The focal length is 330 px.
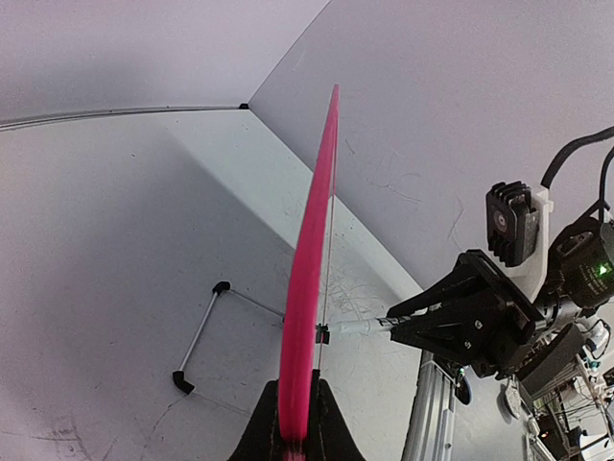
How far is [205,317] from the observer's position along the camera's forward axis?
36.3 cm

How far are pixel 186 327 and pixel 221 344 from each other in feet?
0.147

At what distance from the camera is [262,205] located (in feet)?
1.974

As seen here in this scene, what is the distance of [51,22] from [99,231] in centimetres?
30.0

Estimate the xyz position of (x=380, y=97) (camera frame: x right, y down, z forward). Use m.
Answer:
(0.206, -0.320, 0.765)

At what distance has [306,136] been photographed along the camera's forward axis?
0.862m

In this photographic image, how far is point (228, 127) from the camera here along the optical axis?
72.7 centimetres

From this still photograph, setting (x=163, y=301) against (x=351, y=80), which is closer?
(x=163, y=301)

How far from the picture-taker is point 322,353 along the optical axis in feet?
1.444

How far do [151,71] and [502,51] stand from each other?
2.557 ft

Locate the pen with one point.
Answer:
(369, 327)

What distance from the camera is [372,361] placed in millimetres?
496

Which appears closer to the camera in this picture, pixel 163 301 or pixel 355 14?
pixel 163 301

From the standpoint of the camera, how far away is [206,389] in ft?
0.986

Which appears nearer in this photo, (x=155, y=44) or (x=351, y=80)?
(x=155, y=44)

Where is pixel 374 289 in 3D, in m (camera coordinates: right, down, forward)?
(0.157, 0.134, 0.656)

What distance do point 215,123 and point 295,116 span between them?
0.259m

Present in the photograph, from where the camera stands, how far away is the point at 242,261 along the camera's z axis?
46.6 cm
